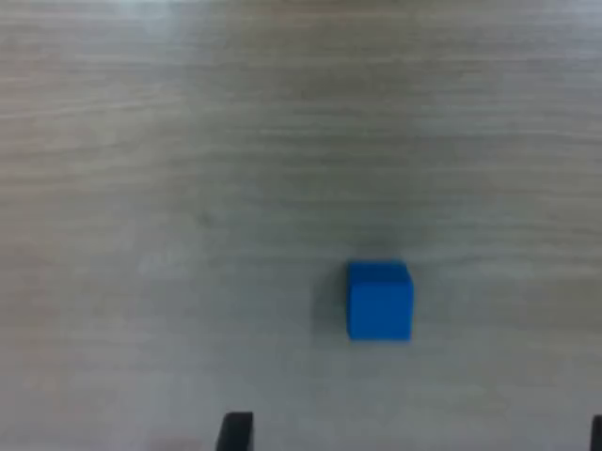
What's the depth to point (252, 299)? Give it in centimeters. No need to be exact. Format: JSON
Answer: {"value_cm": 27}
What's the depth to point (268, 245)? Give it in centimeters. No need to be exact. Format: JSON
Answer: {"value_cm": 26}
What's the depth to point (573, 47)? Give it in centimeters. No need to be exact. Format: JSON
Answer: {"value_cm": 24}
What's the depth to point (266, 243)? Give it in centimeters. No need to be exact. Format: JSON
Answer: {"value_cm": 26}
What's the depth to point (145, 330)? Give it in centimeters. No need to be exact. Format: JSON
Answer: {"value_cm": 27}
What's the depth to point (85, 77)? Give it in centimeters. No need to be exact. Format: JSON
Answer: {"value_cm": 24}
